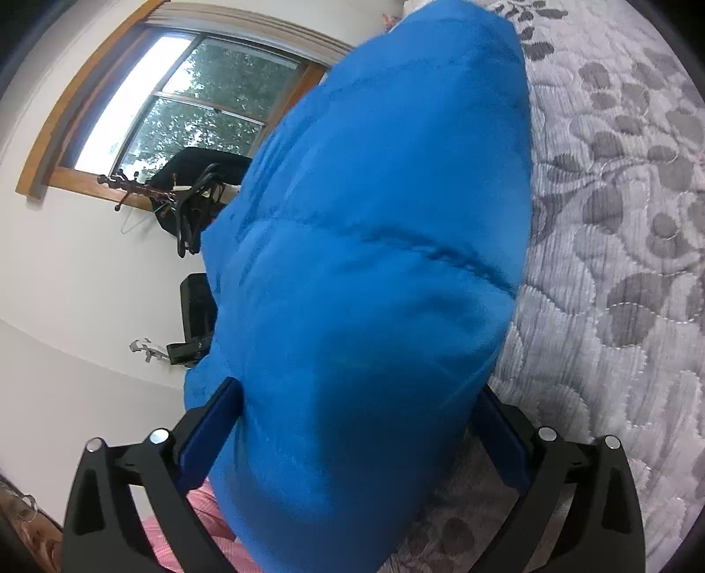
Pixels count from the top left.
please estimate depth for the surface at [533, 257]
A) 1.5 cm
B) 2.7 cm
C) 5.2 cm
D) 9.8 cm
Answer:
D
dist the surface at [287, 459] to the surface at [373, 425]?
A) 3.7 cm
B) 7.3 cm
C) 5.2 cm
D) 10.3 cm
Answer:
A
How far apart are the surface at [414, 338] and the surface at [168, 207] in real space, point to point?
A) 17.0 cm
B) 141.3 cm
C) 69.8 cm
D) 34.4 cm
Answer:
B
Which is farther from the spot the photo was taken from, the surface at [408, 314] or the surface at [168, 207]?
A) the surface at [168, 207]
B) the surface at [408, 314]
Answer:
A
What distance is the surface at [287, 459] from the camera at?
A) 13.1 cm
B) 31.0 cm
C) 8.5 cm
D) 20.2 cm
Answer:
C
Tell me the distance between the surface at [385, 255] and the surface at [408, 314]. Report lengths in cm.
Answer:
2.0 cm
Camera distance of the surface at [414, 338]?
A) 8.2 cm
B) 16.5 cm
Answer:
A
